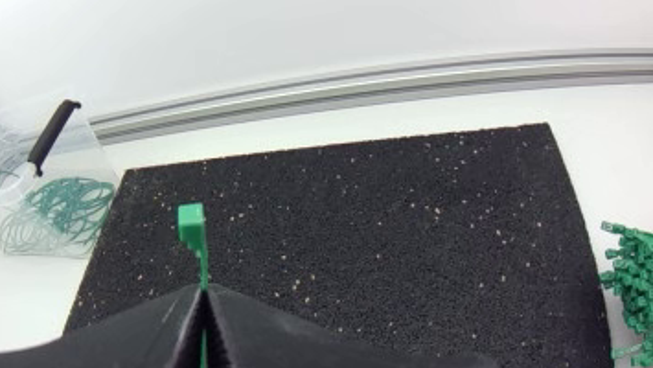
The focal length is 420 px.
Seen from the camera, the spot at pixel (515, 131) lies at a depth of 49.0 cm.
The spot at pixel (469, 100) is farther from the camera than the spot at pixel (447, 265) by 16.1 cm.
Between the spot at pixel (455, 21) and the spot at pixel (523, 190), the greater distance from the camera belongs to the spot at pixel (455, 21).
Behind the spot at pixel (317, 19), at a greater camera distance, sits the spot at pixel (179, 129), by 9.1 cm.
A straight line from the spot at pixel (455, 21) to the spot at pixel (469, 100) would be 10.9 cm long.
